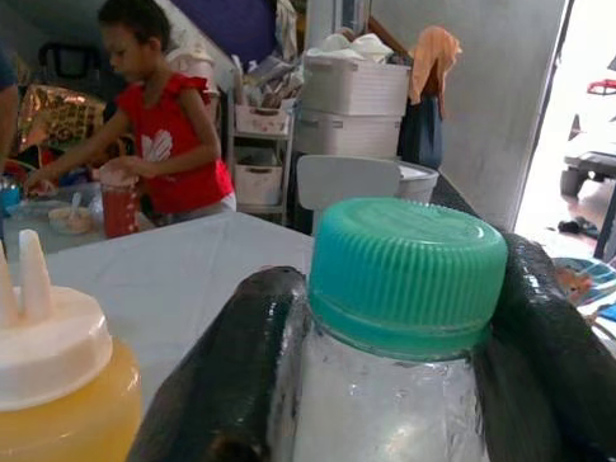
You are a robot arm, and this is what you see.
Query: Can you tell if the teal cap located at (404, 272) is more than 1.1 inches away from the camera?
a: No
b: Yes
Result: b
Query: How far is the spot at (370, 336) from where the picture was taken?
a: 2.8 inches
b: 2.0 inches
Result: a
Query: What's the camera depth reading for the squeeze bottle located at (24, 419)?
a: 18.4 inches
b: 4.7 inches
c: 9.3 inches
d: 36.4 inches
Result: b
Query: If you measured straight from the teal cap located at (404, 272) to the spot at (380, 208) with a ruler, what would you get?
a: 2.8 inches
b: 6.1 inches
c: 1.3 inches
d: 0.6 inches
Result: d
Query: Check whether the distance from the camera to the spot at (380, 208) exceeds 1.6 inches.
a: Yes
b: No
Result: a
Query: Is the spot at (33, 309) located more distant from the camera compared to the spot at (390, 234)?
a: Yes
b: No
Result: a
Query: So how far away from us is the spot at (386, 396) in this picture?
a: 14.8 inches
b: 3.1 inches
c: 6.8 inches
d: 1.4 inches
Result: b
